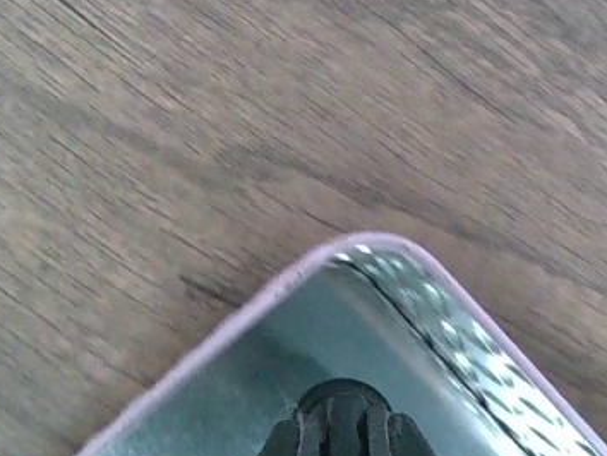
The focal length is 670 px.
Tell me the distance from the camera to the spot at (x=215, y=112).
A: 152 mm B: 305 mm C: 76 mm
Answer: A
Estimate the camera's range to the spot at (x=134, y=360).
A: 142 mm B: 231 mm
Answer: A
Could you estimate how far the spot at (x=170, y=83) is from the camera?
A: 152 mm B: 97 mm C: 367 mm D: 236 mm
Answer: A
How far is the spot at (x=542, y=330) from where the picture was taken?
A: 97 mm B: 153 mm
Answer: B
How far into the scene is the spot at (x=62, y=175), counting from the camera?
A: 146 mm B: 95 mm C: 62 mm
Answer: A
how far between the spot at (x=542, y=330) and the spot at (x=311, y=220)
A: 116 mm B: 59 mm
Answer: B
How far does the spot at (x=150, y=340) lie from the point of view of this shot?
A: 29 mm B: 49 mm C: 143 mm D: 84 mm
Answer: C
